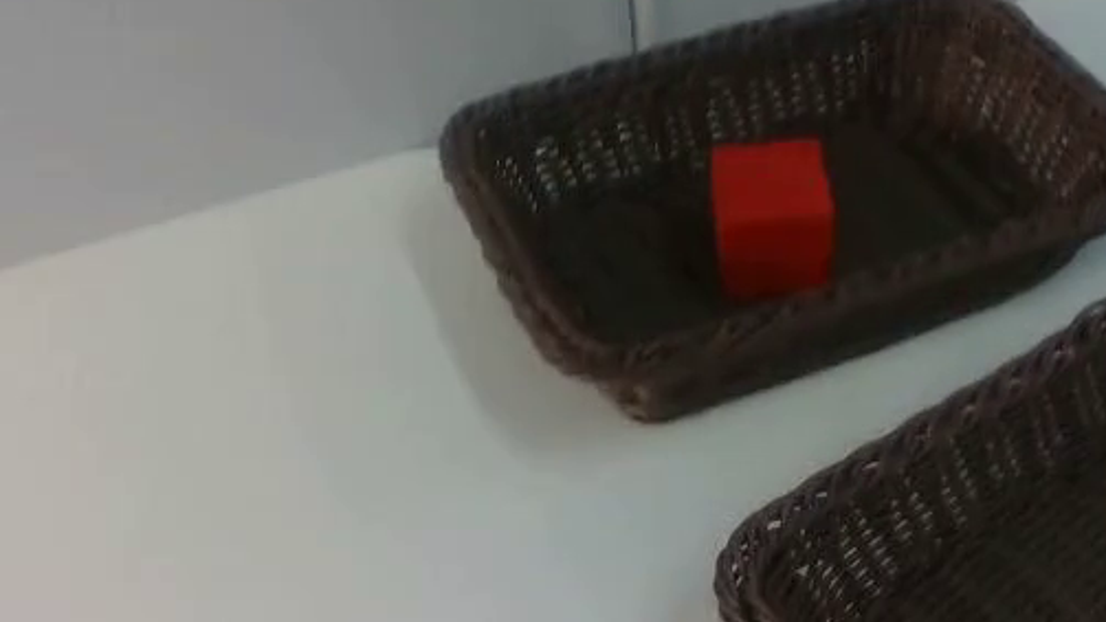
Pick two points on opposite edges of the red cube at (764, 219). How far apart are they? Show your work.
Physical size ≈ 5.1 cm
Endpoints: (714, 223), (832, 214)
Size in the image = √((832 − 714)² + (223 − 214)²) = 118 px
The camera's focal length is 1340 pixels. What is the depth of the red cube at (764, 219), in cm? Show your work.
Depth = focal length × physical size ÷ size in the image = 1340 × 5.1 ÷ 118 = 57.9 cm
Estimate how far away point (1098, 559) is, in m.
0.521
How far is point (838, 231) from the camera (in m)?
0.641
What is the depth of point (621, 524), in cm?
55.1
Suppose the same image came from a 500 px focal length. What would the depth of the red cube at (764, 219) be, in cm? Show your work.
Depth = focal length × physical size ÷ size in the image = 500 × 5.1 ÷ 118 = 21.6 cm
